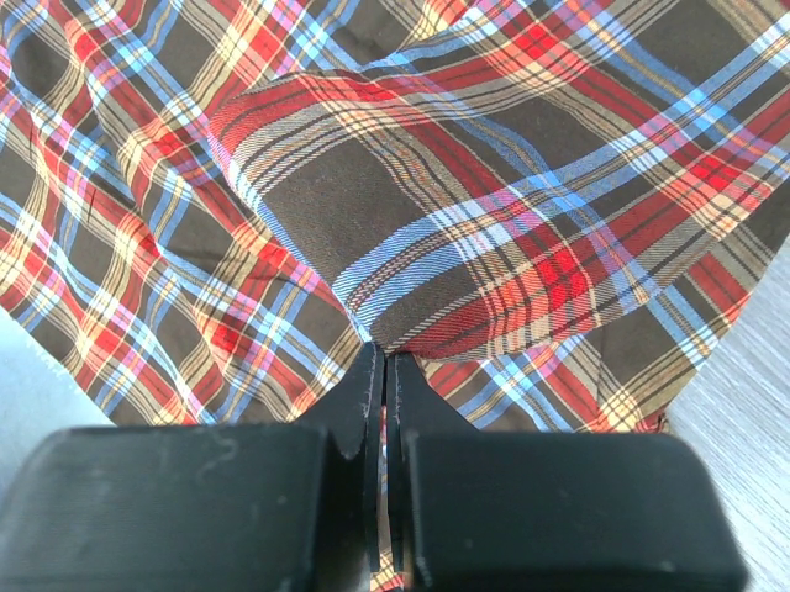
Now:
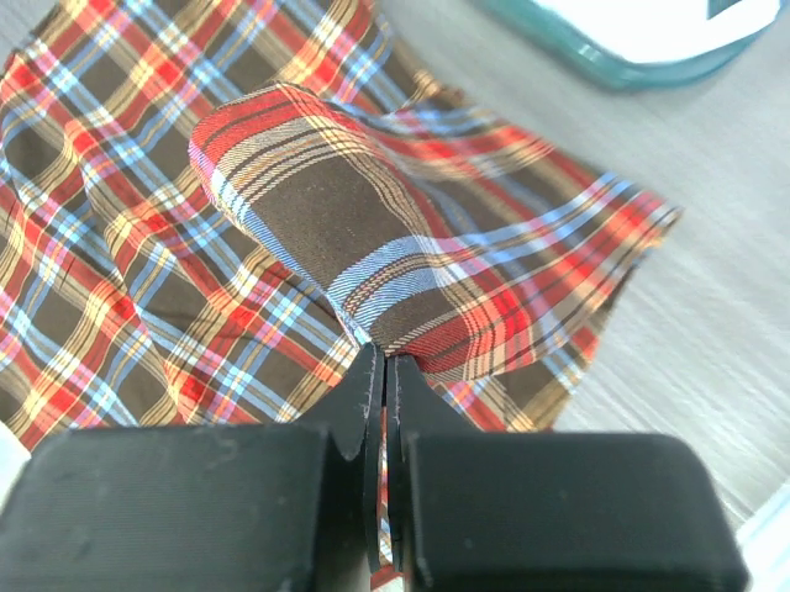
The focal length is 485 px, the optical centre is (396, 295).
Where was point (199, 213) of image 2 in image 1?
hidden
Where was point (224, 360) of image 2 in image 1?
[258, 305]
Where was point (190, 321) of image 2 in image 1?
[217, 260]
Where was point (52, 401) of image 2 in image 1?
[98, 342]
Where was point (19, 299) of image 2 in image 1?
[55, 234]
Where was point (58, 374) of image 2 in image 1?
[100, 314]
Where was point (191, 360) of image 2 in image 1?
[222, 306]
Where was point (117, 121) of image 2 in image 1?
[120, 16]
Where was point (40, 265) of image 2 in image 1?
[65, 198]
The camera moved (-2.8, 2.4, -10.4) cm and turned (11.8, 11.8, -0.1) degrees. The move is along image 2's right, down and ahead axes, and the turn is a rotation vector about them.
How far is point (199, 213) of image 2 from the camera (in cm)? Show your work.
Same point in image 1: hidden, so can't triangulate
Depth ≈ 47.3 cm
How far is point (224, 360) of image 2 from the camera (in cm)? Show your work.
Same point in image 1: (258, 305)
Lens distortion: small
Without the rotation = (258, 305) rotated by (-11.8, -11.8, 0.1) degrees = (135, 412)
Shift in x = 135 - 224 = -89 px
Pixels from centre = 135 - 396 = -261 px
Depth = (focal length * move right - pixels from centre * move ahead) / shift = (485 * (-2.8) - (-261) * (-10.4)) / (-89) = (-1358 - 2714.4) / (-89) = -4072.4 / (-89) = 45.8 cm
